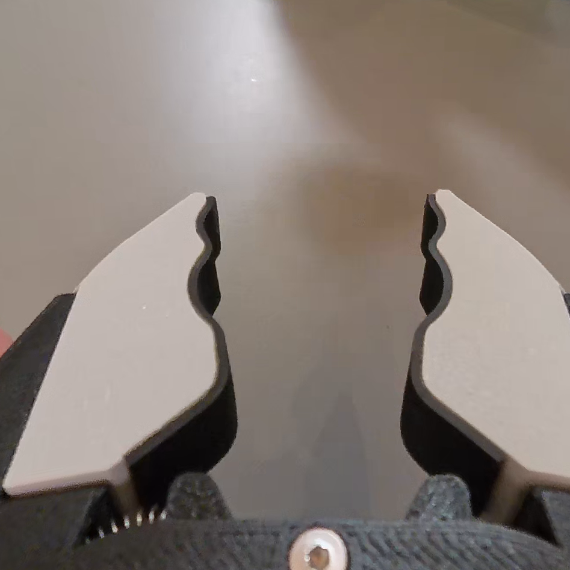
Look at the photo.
Question: Tell me the distance between the camera and the grey bench at pixel <124, 59>.
Answer: approx. 22.8 cm

Question: What is the depth value of the spot at pixel <144, 164>?
Answer: approx. 20.4 cm

Question: The spot at pixel <165, 439> is how far from the camera?
Answer: approx. 7.0 cm

Question: which of the spot at pixel <416, 223> and the spot at pixel <104, 437> does the camera see from farther away
Answer: the spot at pixel <416, 223>

